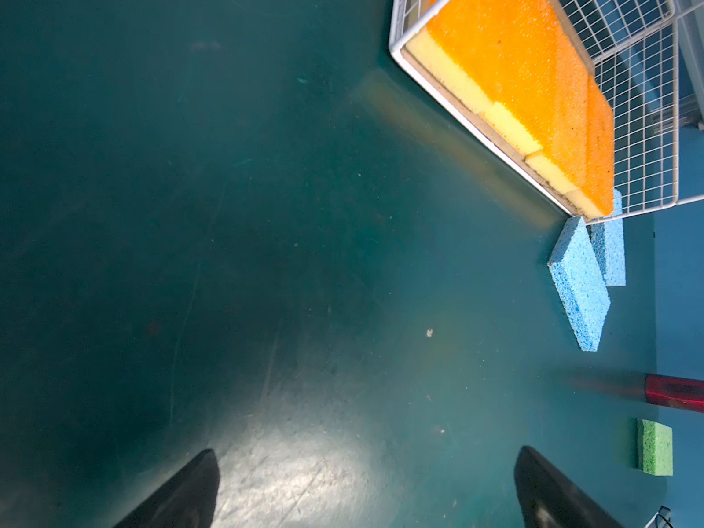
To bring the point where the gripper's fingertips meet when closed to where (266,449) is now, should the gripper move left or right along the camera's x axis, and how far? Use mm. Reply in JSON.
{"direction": "left", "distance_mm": 41}

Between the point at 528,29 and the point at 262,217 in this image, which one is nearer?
the point at 262,217

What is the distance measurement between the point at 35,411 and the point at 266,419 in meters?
0.071

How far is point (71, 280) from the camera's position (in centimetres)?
9.8

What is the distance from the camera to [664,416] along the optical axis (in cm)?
49.2

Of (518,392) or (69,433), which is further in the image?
(518,392)

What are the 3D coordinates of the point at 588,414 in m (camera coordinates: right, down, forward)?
(0.273, 0.162, 0.314)

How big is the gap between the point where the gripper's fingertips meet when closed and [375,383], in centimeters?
6.9

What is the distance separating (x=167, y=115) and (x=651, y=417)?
734 mm

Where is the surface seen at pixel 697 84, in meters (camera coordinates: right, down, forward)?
(0.523, -0.253, 0.446)

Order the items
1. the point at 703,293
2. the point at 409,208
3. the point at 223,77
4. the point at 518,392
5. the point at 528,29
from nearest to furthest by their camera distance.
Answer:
the point at 223,77 → the point at 409,208 → the point at 528,29 → the point at 518,392 → the point at 703,293

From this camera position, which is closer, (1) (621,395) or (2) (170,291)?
(2) (170,291)

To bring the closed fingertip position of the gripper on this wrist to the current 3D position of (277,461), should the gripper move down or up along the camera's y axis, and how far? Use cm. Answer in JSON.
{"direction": "down", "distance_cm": 2.2}

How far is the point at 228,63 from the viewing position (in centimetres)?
13.3

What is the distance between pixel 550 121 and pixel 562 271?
5.07 inches

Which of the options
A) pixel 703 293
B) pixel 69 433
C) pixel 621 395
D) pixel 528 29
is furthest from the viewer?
pixel 703 293

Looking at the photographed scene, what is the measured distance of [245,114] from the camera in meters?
0.135

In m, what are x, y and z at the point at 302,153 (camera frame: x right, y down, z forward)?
(-0.023, -0.048, 0.147)

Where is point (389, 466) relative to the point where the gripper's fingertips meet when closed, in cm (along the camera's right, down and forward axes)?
(1.7, 4.7, 6.8)

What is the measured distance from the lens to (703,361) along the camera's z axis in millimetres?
478

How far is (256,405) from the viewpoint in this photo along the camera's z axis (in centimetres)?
12.4

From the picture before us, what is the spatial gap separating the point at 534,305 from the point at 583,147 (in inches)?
5.35

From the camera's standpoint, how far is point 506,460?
218mm

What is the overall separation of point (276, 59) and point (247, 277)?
9.5cm

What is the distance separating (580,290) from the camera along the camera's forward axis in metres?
0.288

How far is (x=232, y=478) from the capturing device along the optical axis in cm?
11.5

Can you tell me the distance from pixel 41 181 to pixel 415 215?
0.160 meters
